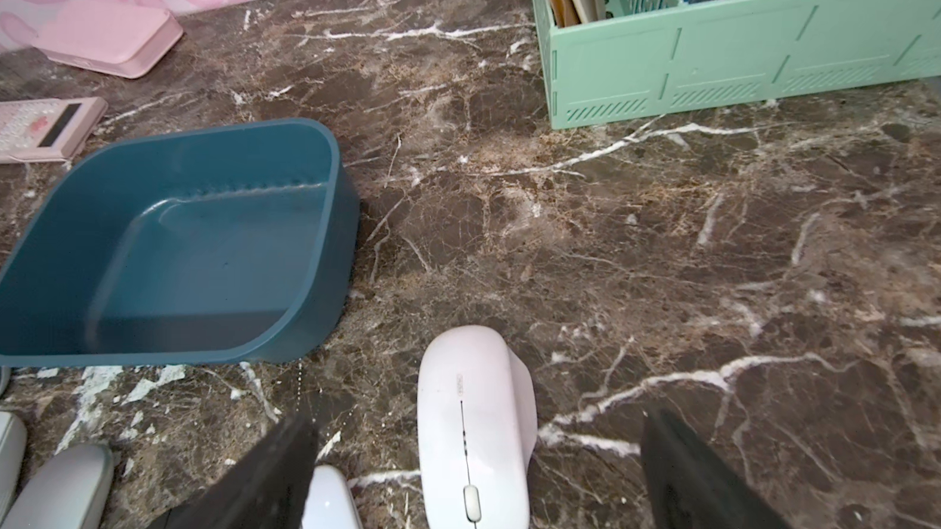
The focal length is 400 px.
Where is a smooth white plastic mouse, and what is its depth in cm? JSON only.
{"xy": [474, 381], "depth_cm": 22.6}
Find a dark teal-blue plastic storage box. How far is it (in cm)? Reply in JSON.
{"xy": [184, 253], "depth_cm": 34.3}
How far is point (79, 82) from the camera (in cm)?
51.0
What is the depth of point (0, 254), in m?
0.389
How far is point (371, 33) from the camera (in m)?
0.446
